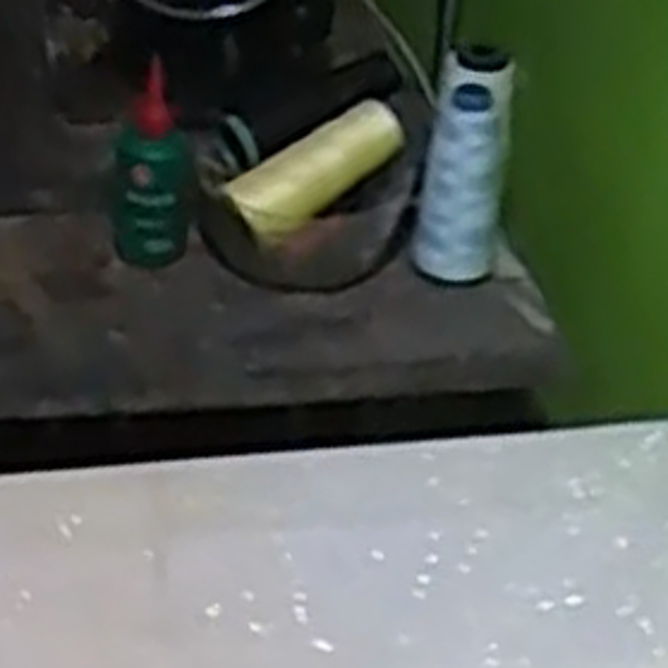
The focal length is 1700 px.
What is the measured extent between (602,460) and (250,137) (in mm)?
258

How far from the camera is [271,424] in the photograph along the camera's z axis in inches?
34.42

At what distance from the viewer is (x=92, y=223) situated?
932 mm

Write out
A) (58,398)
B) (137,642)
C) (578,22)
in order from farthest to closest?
(578,22) → (58,398) → (137,642)

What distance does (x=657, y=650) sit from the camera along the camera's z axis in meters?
0.73

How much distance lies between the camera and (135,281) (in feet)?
3.09

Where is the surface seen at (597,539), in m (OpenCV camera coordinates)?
(0.116, 0.090, 0.778)

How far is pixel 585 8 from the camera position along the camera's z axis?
3.207ft

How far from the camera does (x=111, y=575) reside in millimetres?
733

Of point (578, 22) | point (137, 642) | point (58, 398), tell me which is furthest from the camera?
point (578, 22)

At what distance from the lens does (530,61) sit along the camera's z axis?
1027mm

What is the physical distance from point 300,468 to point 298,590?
2.95 inches

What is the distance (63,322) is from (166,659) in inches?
9.70

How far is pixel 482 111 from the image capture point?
0.90 metres

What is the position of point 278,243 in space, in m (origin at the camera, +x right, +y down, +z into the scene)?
(-0.030, -0.049, 0.924)

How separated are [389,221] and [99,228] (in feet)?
0.52

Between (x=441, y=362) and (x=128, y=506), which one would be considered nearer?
(x=128, y=506)

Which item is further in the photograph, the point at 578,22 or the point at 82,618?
the point at 578,22

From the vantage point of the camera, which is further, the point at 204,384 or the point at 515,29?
the point at 515,29

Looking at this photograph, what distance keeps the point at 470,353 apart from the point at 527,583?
0.19m

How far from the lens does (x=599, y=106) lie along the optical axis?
96.5 cm

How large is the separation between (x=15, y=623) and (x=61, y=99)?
397 millimetres

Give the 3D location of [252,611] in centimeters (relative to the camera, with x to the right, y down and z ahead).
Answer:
(-3.4, 11.5, 72.7)
